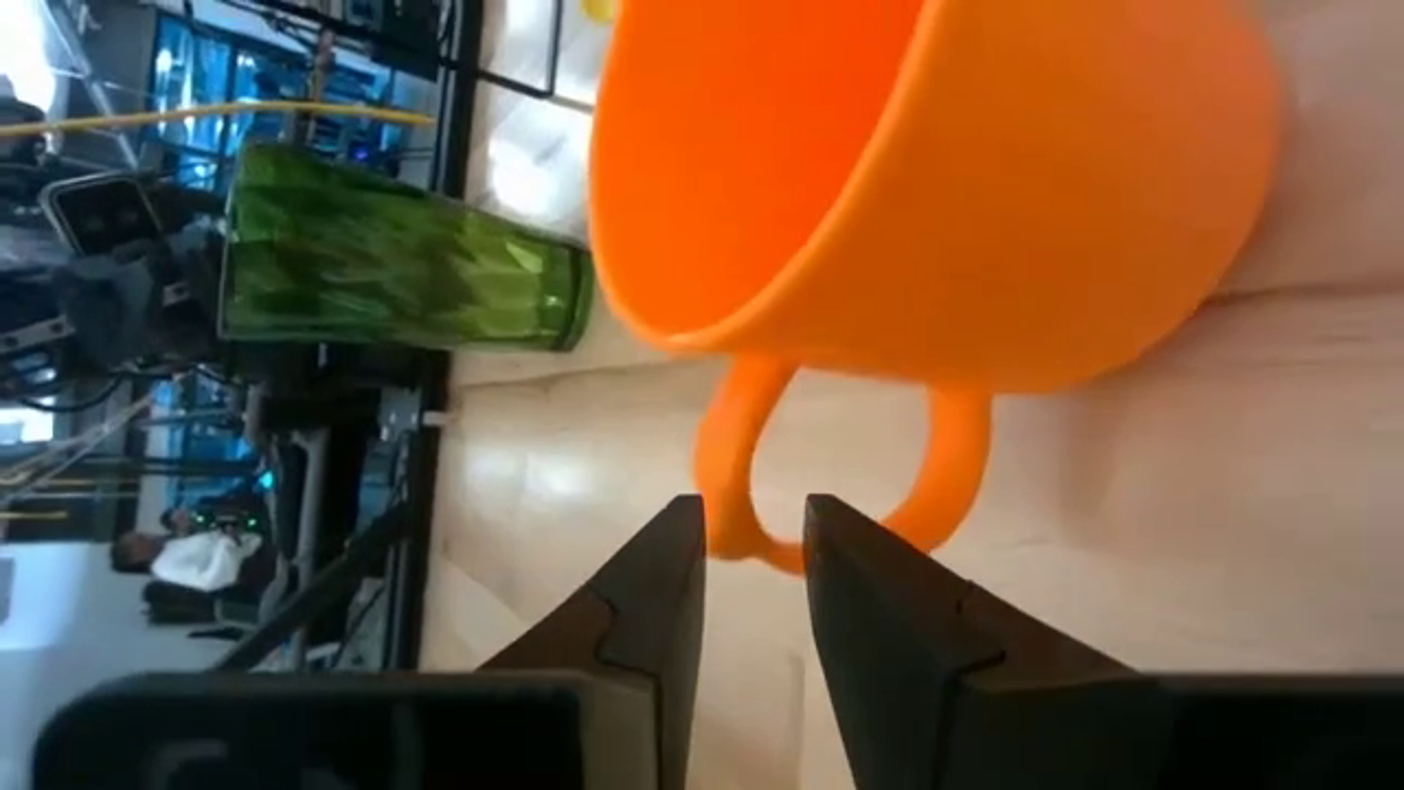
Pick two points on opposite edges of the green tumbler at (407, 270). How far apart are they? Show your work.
True span ~ 7.1 cm
Opposite edges: (404, 342), (411, 186)
Span in pixels = sqrt((411 - 404)**2 + (342 - 186)**2) = 156 px
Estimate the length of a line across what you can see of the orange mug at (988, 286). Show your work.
True span ~ 9.6 cm
Opposite edges: (604, 286), (1214, 286)
Span in pixels = 1214 - 604 = 610 px
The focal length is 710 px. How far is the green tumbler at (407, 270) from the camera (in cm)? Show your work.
Depth = focal length * true span / span in pixels = 710 * 7.1 / 156 = 32.3 cm
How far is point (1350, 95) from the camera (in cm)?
11.2
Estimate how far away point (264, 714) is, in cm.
3.5
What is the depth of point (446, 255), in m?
0.326
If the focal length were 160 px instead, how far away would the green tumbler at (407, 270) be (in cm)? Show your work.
Depth = focal length * true span / span in pixels = 160 * 7.1 / 156 = 7.3 cm
